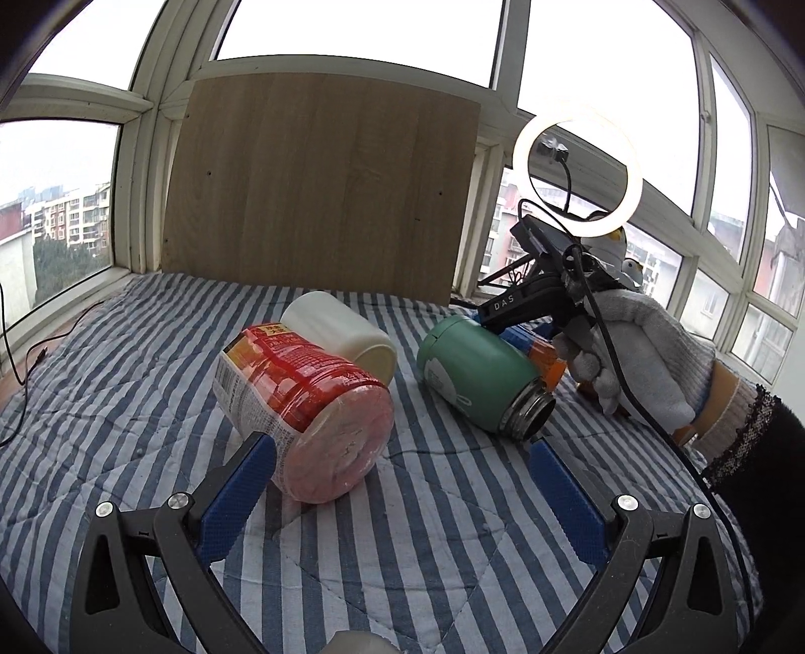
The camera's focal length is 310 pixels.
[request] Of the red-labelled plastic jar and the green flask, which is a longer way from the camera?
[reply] the green flask
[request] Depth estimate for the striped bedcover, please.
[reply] about 6.0 in
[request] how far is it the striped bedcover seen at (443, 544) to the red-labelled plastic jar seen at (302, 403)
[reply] about 4.5 in
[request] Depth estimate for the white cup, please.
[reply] about 9.0 in
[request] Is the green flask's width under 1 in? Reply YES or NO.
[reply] NO
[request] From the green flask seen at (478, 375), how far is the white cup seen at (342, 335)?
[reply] about 4.3 in
